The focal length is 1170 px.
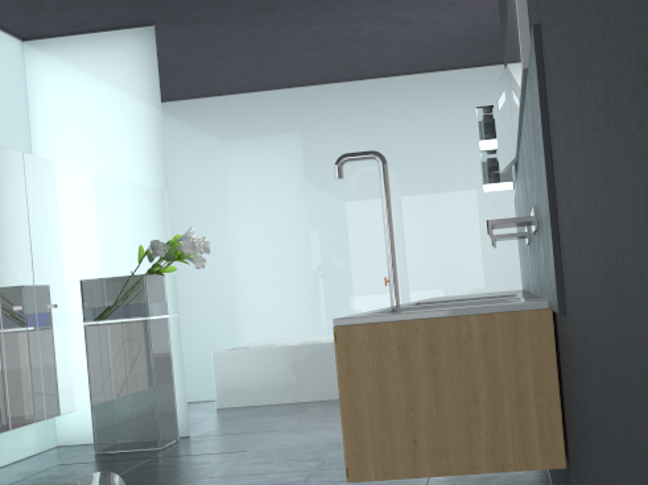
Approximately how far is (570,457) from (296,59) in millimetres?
9685

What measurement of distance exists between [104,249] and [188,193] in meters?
3.94

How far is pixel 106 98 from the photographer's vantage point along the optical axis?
10841 mm

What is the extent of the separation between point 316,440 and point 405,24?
4.43 m

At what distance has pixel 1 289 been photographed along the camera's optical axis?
904cm

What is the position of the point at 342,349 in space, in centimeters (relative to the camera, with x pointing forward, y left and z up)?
(394, -6, -36)

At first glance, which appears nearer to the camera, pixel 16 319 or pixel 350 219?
pixel 16 319

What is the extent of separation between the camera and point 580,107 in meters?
2.03

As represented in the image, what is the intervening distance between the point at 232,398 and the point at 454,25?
4821 mm

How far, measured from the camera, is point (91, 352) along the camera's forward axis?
32.7 ft

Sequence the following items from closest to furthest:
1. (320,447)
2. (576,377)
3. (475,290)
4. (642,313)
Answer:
(642,313) < (576,377) < (320,447) < (475,290)

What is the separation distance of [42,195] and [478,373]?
6.88 m

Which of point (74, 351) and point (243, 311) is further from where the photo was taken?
point (243, 311)

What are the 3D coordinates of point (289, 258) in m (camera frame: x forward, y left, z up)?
(14.43, 0.42, -0.21)

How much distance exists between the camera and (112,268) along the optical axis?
10.8 metres

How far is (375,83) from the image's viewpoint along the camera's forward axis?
14.3 m

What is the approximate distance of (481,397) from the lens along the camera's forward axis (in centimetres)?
386

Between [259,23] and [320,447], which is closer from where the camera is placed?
[320,447]

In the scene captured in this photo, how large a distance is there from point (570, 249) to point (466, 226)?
11487 millimetres

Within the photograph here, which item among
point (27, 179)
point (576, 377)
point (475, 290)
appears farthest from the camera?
point (475, 290)

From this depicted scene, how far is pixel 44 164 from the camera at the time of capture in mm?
10143

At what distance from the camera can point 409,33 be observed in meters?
12.1

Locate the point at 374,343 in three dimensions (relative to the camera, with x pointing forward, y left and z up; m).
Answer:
(3.92, -0.17, -0.34)
